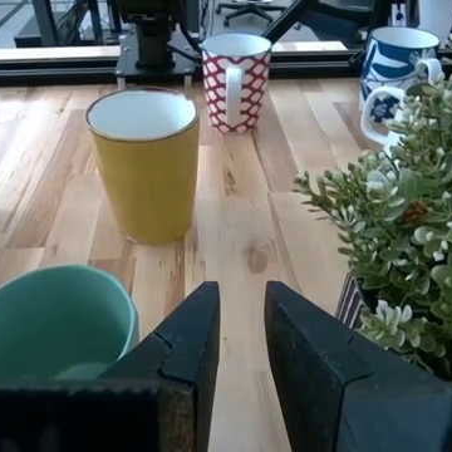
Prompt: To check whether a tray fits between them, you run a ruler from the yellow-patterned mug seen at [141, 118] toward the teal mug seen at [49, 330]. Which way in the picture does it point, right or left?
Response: Left.

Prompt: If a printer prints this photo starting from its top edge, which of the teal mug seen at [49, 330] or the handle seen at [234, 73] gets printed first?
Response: The handle.

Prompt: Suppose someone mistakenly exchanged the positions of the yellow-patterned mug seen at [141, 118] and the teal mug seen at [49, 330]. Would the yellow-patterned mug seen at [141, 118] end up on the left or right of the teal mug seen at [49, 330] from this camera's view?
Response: Left.

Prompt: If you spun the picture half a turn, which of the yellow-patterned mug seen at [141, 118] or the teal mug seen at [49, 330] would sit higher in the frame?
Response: The teal mug.

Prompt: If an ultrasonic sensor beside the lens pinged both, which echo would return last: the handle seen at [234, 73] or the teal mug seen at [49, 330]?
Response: The handle.

